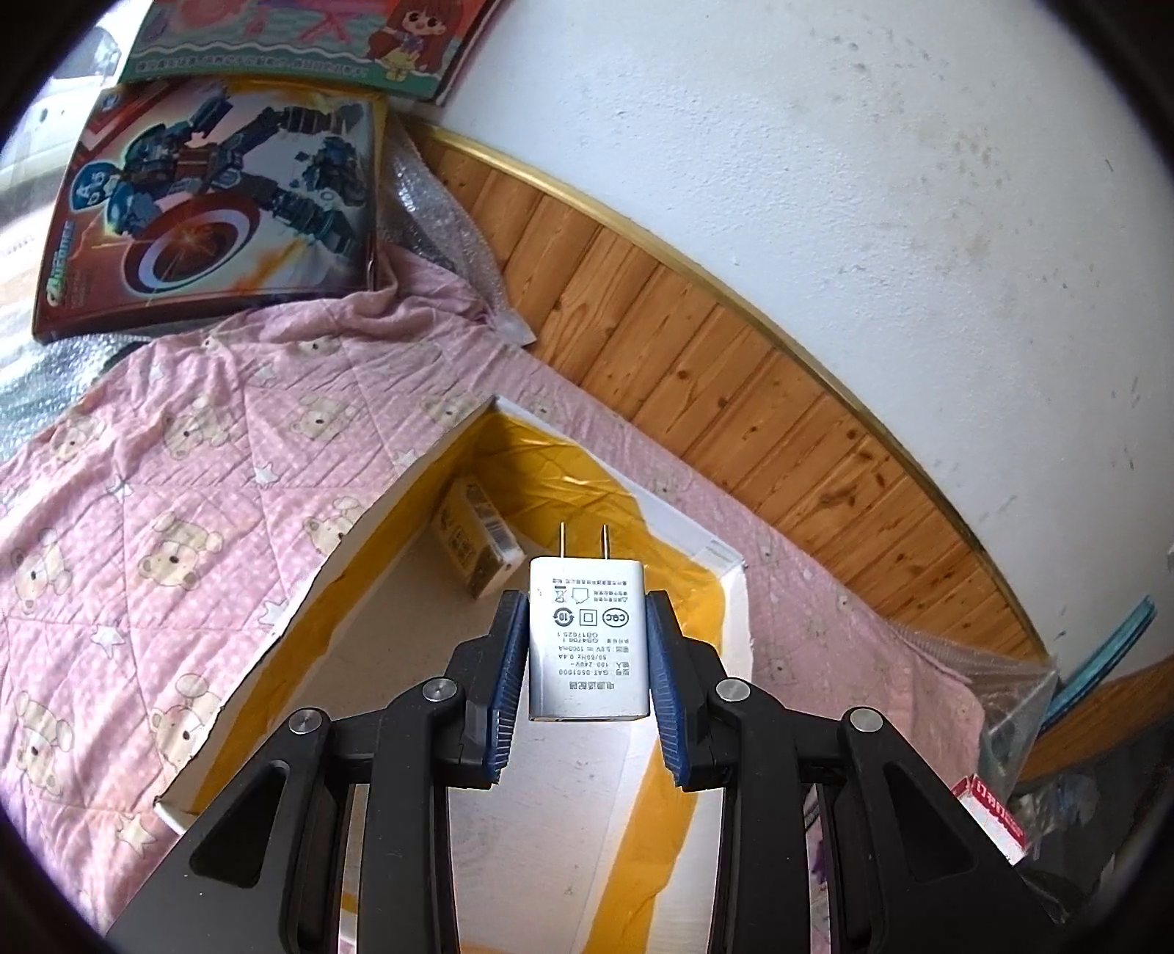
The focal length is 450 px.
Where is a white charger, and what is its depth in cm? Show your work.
Location: (589, 646)
Endpoints: (529, 625), (646, 625)
Span in the image = 646 - 529 = 117 px
True span: about 2.9 cm
Distance = focal length * true span / span in the image = 450 * 2.9 / 117 = 11.2 cm
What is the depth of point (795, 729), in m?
0.071
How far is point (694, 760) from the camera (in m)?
0.066
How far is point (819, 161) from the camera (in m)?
0.389
